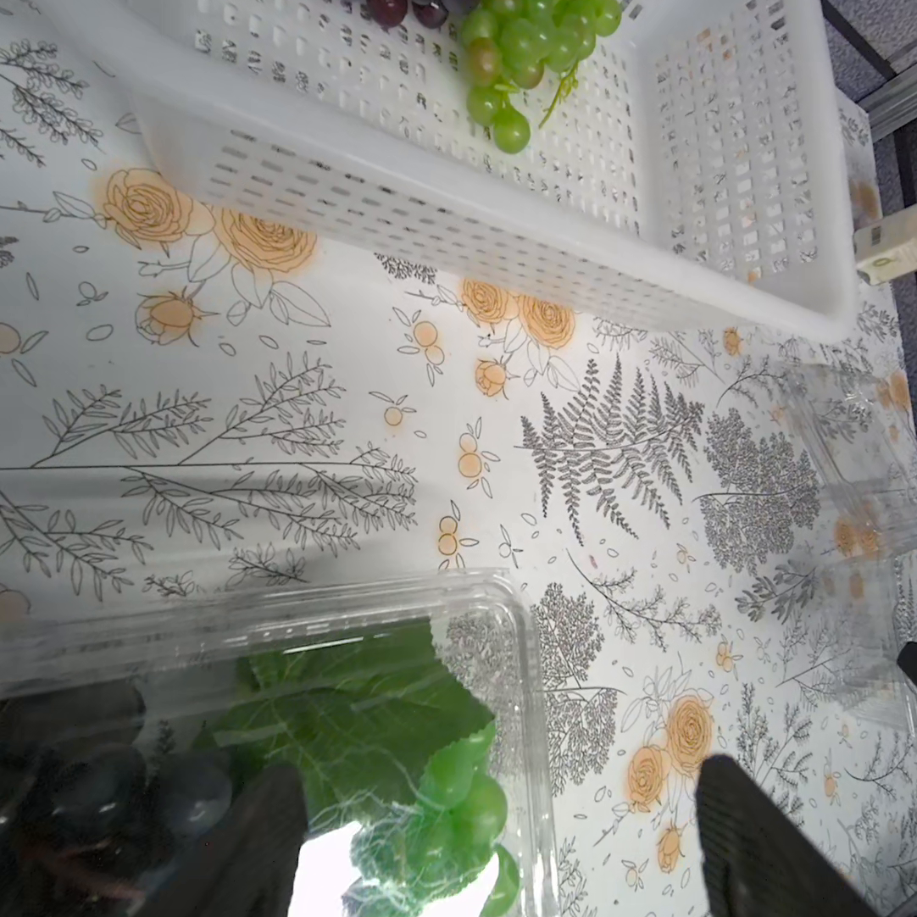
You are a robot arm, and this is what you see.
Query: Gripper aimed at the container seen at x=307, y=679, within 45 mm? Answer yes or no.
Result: no
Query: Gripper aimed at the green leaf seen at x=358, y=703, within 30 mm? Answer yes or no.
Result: no
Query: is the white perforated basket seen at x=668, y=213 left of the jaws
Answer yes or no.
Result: no
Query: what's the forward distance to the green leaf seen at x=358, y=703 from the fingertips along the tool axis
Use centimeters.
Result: 6.0 cm
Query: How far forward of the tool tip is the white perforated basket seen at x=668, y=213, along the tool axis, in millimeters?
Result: 326 mm
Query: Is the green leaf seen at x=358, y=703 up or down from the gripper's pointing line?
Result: down
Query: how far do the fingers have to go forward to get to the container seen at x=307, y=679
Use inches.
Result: 2.6 in
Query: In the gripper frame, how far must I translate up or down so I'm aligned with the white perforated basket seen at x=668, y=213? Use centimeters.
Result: up by 5.4 cm
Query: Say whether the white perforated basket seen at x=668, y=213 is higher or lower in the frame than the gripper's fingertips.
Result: higher
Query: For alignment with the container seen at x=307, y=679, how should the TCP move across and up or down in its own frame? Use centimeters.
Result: left by 5.7 cm and down by 4.8 cm
